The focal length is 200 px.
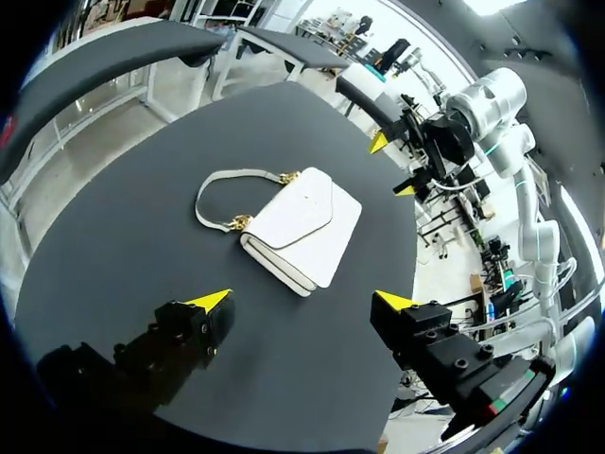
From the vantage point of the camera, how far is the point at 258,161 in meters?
0.383

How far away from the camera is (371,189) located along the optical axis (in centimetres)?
55.7

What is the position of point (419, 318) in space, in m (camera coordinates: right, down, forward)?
(0.048, 0.038, 0.065)

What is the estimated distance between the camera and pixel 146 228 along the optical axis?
0.222 metres

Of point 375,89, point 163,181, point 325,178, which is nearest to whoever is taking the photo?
point 163,181

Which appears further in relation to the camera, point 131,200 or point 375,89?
point 375,89

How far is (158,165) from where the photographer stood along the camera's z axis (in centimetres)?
26.7

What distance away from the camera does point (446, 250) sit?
253.3 cm

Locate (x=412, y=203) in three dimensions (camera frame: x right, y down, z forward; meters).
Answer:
(0.424, -0.081, 0.684)

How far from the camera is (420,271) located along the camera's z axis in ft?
6.331

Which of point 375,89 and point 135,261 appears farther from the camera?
point 375,89

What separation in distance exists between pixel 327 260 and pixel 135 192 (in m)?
0.317

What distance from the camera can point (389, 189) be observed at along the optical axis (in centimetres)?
62.4

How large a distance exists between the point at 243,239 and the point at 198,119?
0.297m

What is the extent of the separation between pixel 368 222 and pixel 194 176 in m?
0.394

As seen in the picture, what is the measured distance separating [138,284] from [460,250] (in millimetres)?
4596

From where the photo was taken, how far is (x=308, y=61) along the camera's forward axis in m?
1.041

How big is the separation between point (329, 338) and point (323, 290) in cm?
8.3

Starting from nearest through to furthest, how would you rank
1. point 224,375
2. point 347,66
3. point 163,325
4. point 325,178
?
1. point 163,325
2. point 224,375
3. point 325,178
4. point 347,66

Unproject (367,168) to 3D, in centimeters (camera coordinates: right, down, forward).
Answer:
(21.0, -18.1, 60.5)

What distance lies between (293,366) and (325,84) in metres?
4.479

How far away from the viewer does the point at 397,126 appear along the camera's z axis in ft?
0.872
